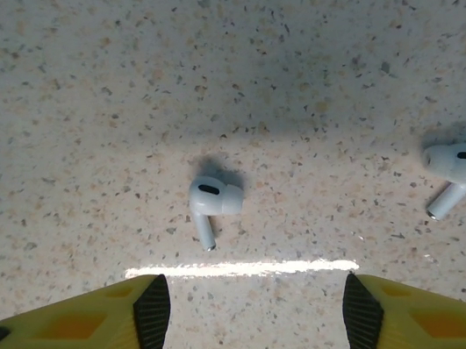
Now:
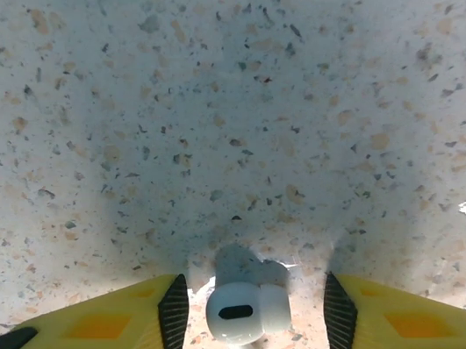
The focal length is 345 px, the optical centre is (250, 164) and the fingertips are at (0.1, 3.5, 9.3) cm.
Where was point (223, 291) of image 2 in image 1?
[203, 178]
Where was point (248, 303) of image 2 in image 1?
[217, 188]
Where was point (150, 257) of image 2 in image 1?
[160, 151]
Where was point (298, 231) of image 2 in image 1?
[260, 154]
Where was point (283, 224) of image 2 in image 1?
[251, 147]
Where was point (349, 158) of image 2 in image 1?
[301, 113]
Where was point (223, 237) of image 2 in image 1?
[212, 147]
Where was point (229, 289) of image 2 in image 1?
[207, 178]
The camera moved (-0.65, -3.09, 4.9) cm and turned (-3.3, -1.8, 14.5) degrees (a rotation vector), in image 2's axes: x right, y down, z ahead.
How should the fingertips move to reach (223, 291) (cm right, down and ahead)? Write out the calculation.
In image 1: (203, 178)
Lens distortion: small
With the camera's turn undone = (203, 178) rotated by (3.3, 1.8, -14.5) degrees = (216, 168)
Parallax in y = 168 - 291 = -123 px
Pixels from centre = 168 - 164 = 4 px
Depth = (focal length * move down - pixels from centre * move ahead) / parallax = (345 * (-3.09) - 4 * 4.9) / (-123) = (-1066.05 - 19.6) / (-123) = -1085.65 / (-123) = 8.8 cm
Right of the camera = (x - centre x) * depth / focal length = (223 - 250) * 8.8 / 345 = -0.7 cm
Down from the camera = (y - centre y) * depth / focal length = (291 - 164) * 8.8 / 345 = 3.2 cm
From the fingertips = (right, down, depth) - fingertips = (-0.7, 3.2, 8.8) - (0.1, 3.5, 9.3) = (-0.8, -0.3, -0.5) cm
Would closing now pinch that exact spot? yes
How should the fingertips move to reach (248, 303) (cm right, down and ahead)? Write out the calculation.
In image 1: (217, 188)
Lens distortion: small
With the camera's turn undone = (217, 188) rotated by (3.3, 1.8, -14.5) degrees = (232, 174)
Parallax in y = 174 - 303 = -129 px
Pixels from centre = 174 - 164 = 10 px
Depth = (focal length * move down - pixels from centre * move ahead) / parallax = (345 * (-3.09) - 10 * 4.9) / (-129) = (-1066.05 - 49) / (-129) = -1115.05 / (-129) = 8.6 cm
Right of the camera = (x - centre x) * depth / focal length = (248 - 250) * 8.6 / 345 = 0.0 cm
Down from the camera = (y - centre y) * depth / focal length = (303 - 164) * 8.6 / 345 = 3.5 cm
From the fingertips = (right, down, depth) - fingertips = (0.0, 3.5, 8.6) - (0.1, 3.5, 9.3) = (-0.1, 0.0, -0.7) cm
Would closing now pinch that exact spot? yes
